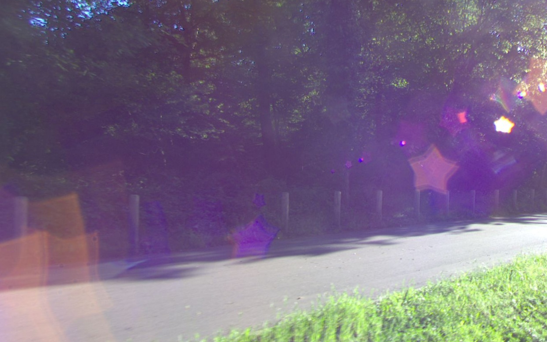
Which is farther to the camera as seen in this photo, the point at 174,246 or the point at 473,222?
the point at 473,222

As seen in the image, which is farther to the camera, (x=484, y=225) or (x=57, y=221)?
(x=484, y=225)

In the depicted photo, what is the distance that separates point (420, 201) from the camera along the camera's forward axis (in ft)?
41.3

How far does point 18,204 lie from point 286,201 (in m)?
5.85

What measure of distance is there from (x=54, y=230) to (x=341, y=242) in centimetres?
521

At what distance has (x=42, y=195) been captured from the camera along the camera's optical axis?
838 cm

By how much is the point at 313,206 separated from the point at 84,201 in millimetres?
5296

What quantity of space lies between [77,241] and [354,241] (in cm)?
505

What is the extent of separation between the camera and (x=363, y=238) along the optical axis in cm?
916

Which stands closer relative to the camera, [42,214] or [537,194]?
[42,214]

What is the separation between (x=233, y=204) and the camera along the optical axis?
33.2 feet

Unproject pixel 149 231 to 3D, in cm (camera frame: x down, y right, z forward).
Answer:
(111, -235, 862)

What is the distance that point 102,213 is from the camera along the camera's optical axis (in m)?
8.51

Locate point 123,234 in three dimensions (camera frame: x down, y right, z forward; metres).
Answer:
(1.08, -2.63, 8.02)

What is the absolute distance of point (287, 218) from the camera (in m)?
10.2

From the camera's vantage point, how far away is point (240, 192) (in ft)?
35.7

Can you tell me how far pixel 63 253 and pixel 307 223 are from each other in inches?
201

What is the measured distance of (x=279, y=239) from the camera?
346 inches

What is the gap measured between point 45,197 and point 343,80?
742 centimetres

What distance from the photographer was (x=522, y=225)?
11.8 meters

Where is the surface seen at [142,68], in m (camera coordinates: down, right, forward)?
(-2.54, -3.33, 11.61)

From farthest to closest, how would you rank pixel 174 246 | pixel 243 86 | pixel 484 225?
pixel 243 86 → pixel 484 225 → pixel 174 246

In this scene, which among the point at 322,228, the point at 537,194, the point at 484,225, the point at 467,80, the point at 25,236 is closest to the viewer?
the point at 25,236
